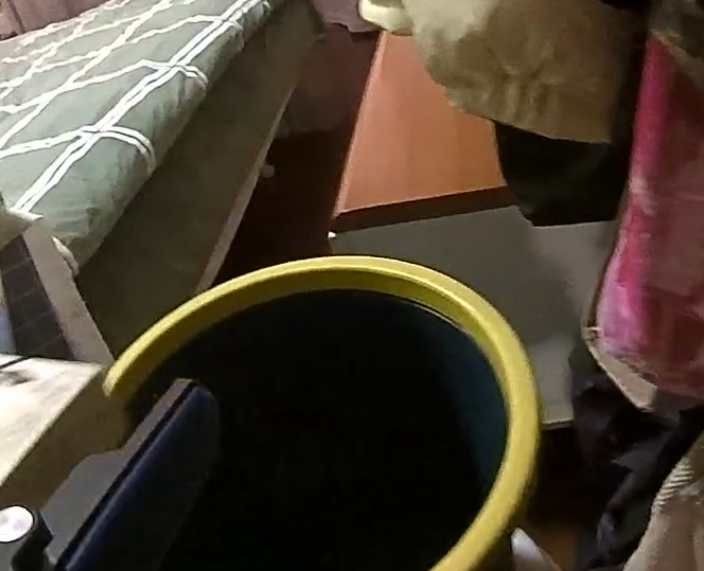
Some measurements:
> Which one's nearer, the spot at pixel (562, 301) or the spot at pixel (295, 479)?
the spot at pixel (295, 479)
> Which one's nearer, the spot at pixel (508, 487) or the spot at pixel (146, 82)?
the spot at pixel (508, 487)
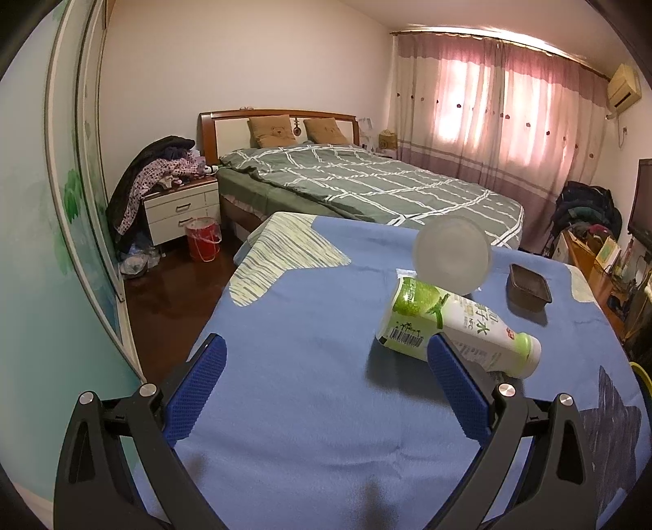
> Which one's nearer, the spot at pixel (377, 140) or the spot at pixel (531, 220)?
the spot at pixel (531, 220)
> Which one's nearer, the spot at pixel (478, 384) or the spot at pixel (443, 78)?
the spot at pixel (478, 384)
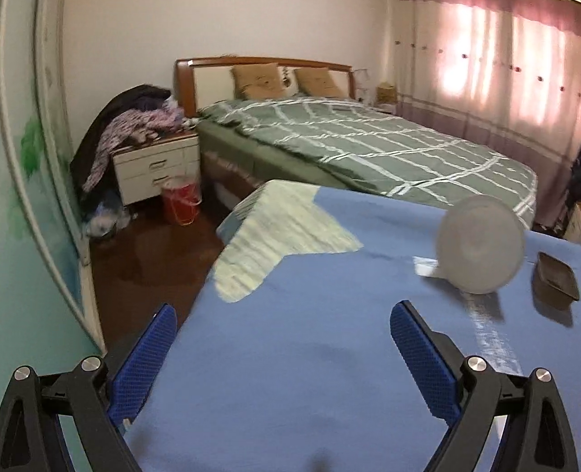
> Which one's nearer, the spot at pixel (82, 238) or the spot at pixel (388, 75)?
the spot at pixel (82, 238)
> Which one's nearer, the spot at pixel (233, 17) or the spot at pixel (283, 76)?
the spot at pixel (233, 17)
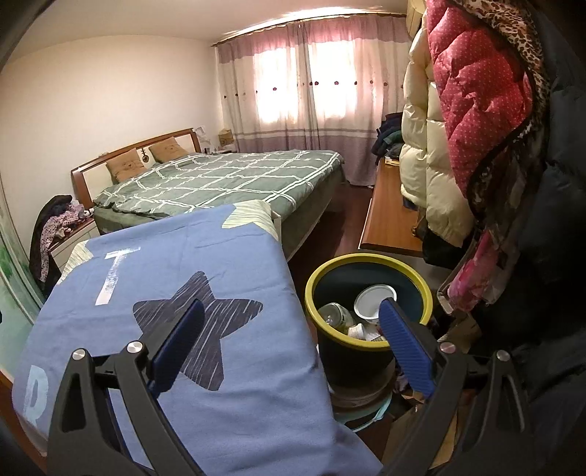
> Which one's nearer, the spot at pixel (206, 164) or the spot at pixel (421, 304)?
the spot at pixel (421, 304)
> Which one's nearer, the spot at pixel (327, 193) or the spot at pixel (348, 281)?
the spot at pixel (348, 281)
